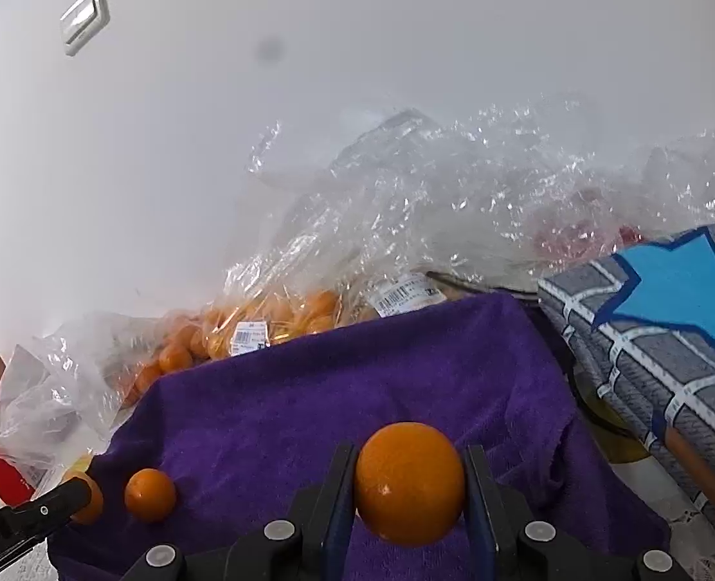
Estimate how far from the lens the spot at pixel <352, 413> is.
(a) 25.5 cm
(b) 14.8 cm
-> (a)
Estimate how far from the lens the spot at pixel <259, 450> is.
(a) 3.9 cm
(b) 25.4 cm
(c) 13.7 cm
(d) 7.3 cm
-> (b)
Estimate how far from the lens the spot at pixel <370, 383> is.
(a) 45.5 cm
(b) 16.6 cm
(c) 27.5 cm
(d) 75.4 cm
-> (c)
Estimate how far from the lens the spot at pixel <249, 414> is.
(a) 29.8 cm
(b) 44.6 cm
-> (a)
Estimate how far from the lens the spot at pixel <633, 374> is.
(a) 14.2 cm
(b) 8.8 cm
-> (a)
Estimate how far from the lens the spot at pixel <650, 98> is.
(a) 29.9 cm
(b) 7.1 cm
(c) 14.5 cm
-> (a)
